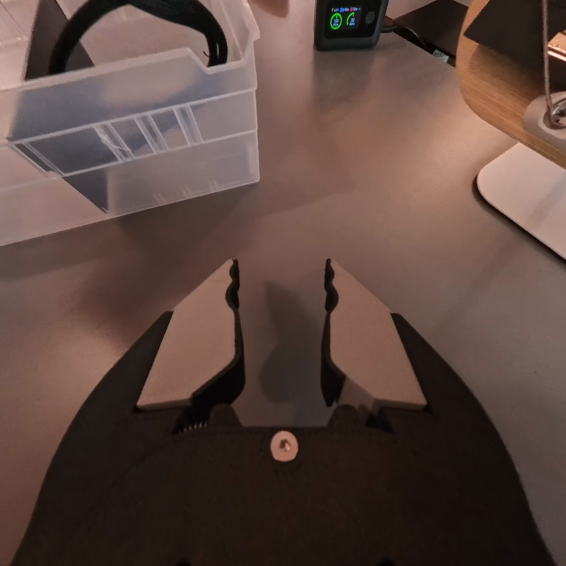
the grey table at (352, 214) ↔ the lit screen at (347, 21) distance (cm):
23.9
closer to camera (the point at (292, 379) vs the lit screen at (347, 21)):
point at (292, 379)
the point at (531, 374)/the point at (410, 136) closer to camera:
point at (531, 374)
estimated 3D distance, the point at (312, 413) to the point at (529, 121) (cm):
18.9
